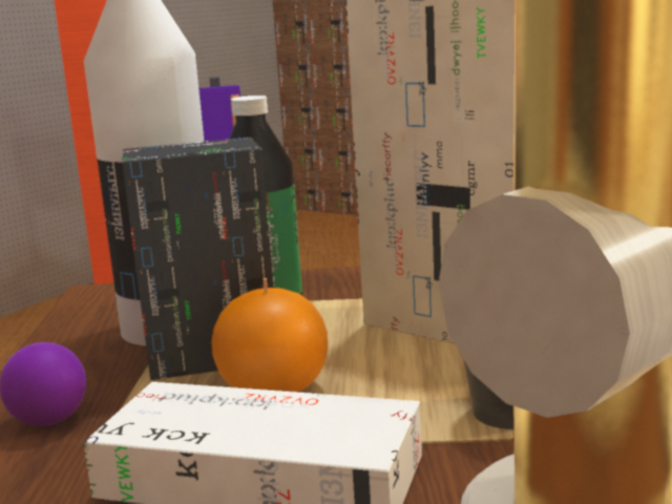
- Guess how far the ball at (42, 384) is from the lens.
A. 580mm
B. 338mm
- A
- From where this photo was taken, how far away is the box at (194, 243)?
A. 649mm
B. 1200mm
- A
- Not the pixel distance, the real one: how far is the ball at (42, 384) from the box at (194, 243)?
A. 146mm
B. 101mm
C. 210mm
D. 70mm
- A
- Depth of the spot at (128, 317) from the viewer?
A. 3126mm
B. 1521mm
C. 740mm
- C
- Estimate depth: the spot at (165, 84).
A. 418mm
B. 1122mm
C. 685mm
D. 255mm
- C
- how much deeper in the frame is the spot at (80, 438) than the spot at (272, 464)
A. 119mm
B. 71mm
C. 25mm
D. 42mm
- A
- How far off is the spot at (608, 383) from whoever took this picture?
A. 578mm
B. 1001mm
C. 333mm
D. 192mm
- C
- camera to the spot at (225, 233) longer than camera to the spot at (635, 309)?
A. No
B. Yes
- B
